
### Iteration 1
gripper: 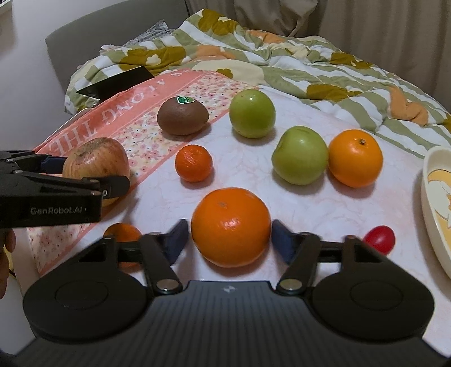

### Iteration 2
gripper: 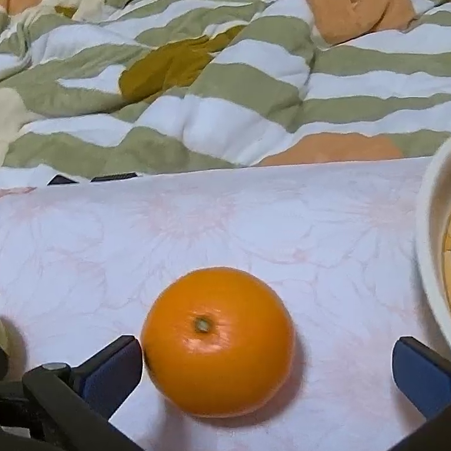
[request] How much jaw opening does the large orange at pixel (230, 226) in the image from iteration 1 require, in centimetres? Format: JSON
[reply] {"estimate_cm": 4.9}
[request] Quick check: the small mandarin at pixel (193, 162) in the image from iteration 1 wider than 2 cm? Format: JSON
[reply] {"estimate": true}
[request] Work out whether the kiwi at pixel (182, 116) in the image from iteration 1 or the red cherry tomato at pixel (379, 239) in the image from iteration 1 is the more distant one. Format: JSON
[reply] {"estimate": "kiwi"}
